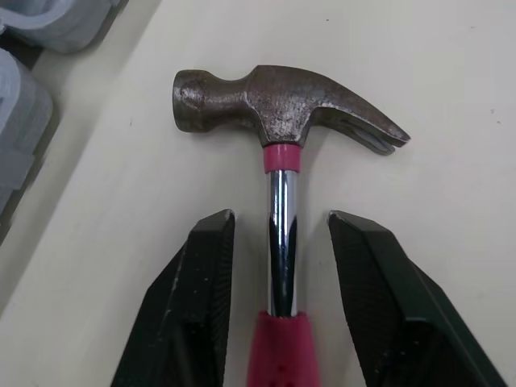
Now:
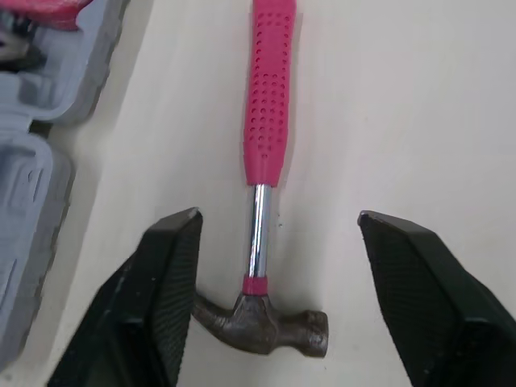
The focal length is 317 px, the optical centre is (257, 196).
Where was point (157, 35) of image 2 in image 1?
out of view
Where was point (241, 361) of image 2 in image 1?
out of view
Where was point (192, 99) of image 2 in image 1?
[237, 47]
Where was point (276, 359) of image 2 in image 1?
out of view
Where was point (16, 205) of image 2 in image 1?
out of view
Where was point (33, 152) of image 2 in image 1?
[3, 79]
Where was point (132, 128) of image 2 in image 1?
[149, 73]
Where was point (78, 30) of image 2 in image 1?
out of view
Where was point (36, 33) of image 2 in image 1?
out of view
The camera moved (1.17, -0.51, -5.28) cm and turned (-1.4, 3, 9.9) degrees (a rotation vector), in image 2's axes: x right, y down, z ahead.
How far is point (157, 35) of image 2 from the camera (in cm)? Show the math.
Same point in image 1: out of view, so can't triangulate
Depth ≈ 17.8 cm
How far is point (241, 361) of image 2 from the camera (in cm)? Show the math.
Same point in image 1: out of view, so can't triangulate
Depth ≈ 15.4 cm
